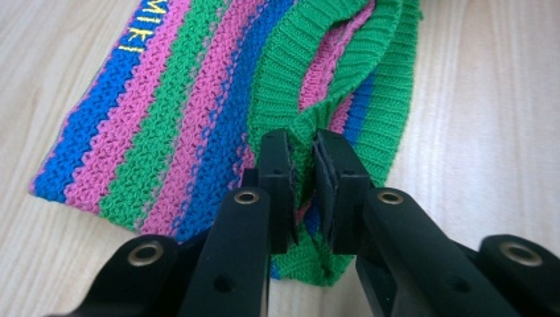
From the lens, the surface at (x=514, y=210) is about 10.2 cm away.
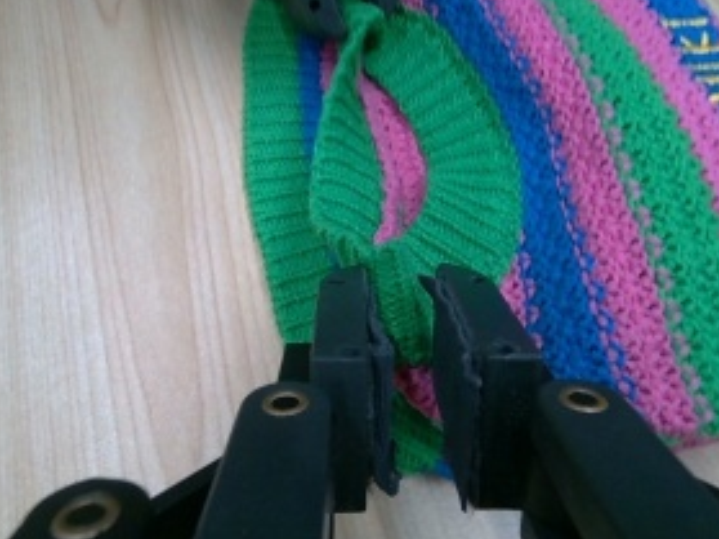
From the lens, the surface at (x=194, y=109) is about 15.7 cm away.
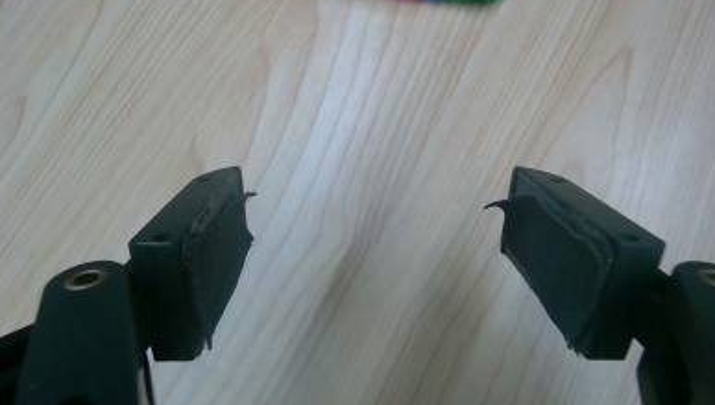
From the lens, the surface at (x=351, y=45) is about 16.3 cm away.
